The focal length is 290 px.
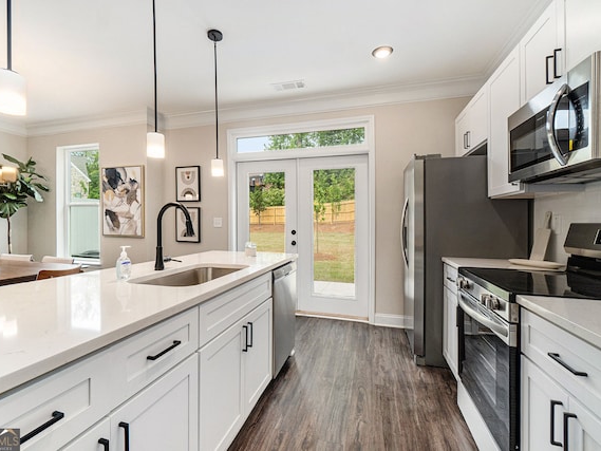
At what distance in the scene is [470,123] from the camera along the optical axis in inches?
109

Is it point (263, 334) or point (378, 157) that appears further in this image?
point (378, 157)

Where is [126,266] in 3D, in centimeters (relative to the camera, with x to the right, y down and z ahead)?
(-91, 22, 150)

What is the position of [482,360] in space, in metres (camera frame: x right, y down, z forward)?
(0.97, 0.73, 1.61)

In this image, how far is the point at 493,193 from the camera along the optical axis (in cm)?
225

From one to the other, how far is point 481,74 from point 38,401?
4.01 meters

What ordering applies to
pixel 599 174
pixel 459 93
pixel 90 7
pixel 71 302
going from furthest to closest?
1. pixel 459 93
2. pixel 90 7
3. pixel 599 174
4. pixel 71 302

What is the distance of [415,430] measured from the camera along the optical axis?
69.1 inches

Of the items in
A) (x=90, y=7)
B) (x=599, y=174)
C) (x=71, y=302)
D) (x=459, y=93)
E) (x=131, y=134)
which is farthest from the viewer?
(x=131, y=134)

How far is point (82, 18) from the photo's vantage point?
2.19m

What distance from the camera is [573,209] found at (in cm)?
199

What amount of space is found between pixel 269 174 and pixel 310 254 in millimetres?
1195

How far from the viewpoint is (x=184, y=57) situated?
2746 millimetres

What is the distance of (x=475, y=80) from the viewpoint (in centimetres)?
319

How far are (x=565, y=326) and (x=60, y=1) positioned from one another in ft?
11.0

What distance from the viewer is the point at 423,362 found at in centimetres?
252

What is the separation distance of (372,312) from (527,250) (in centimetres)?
168

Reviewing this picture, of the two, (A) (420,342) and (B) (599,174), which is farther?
(A) (420,342)

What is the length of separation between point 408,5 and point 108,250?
15.2ft

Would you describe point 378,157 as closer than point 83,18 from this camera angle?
No

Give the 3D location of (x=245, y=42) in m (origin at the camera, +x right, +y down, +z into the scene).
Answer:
(-0.48, -1.59, 2.53)

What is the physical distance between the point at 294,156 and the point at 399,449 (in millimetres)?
3088

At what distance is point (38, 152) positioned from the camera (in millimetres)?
4590
